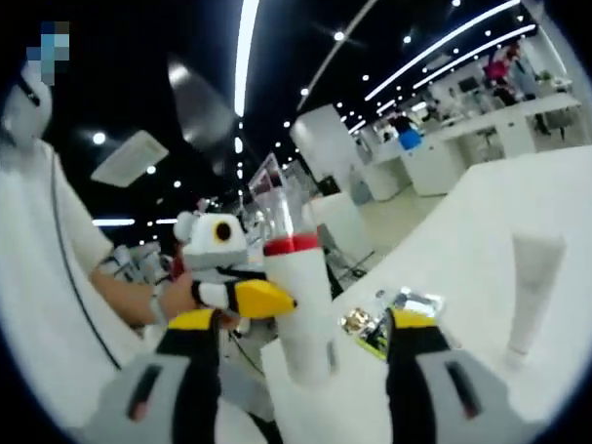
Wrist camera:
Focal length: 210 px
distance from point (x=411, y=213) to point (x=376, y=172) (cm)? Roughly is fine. 117
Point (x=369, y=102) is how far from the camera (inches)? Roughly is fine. 184
